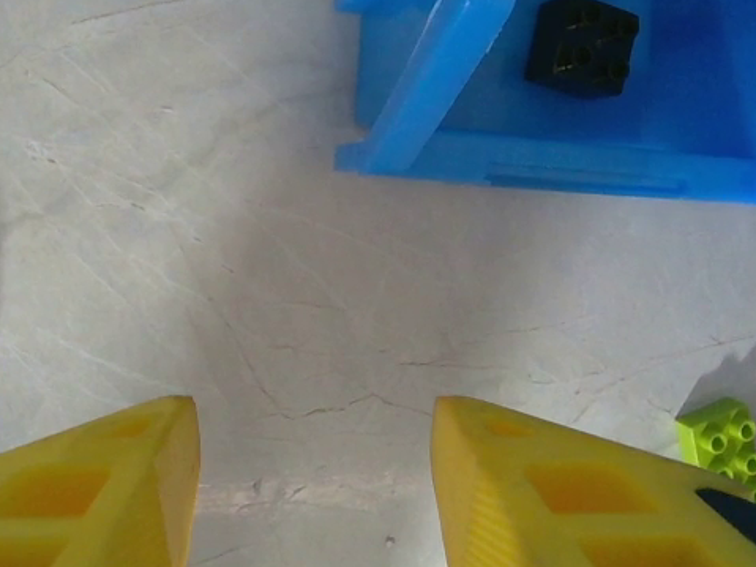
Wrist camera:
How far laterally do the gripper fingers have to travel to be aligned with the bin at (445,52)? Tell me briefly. Roughly 0.029 meters right.
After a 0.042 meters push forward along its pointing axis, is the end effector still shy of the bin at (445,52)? yes
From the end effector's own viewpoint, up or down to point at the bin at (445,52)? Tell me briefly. Needs to go up.
